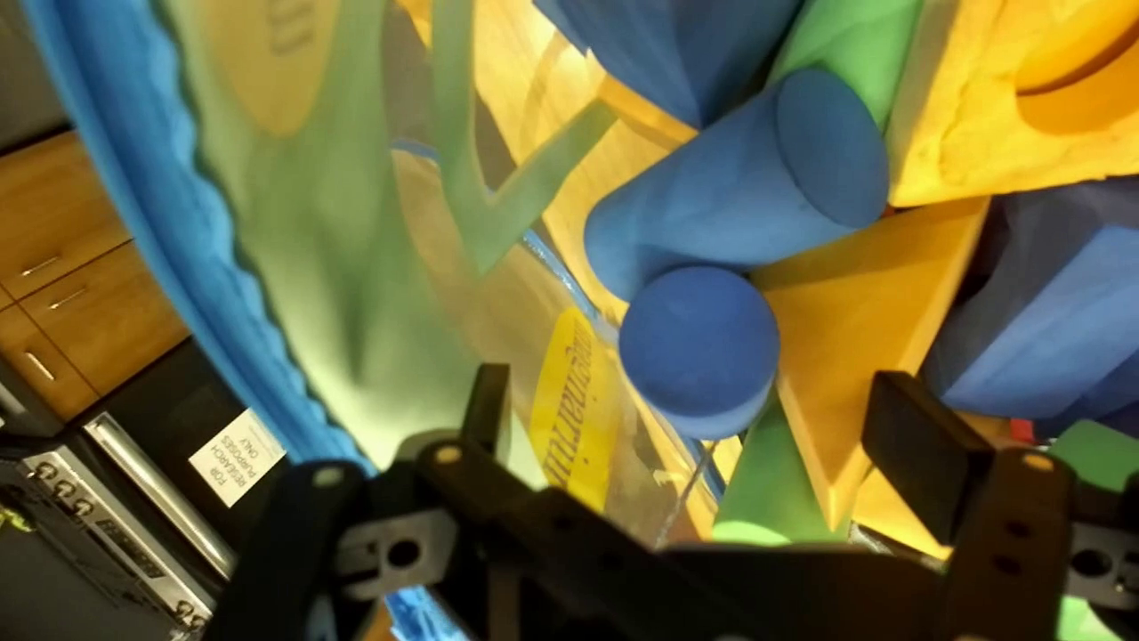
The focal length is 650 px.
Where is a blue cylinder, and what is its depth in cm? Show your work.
Location: (698, 344)
Edges: (644, 287), (762, 405)
Span in pixels = sqrt((762 - 644)^2 + (405 - 287)^2) = 167 px
Real span ≈ 4.4 cm
Depth = focal length * real span / span in pixels = 650 * 4.4 / 167 = 17.1 cm
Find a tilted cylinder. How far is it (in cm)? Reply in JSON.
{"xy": [729, 188], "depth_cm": 15.4}
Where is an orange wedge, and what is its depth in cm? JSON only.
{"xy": [863, 320], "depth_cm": 18.5}
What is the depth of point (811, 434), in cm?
17.7
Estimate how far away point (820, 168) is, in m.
0.146
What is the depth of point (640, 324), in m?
0.178
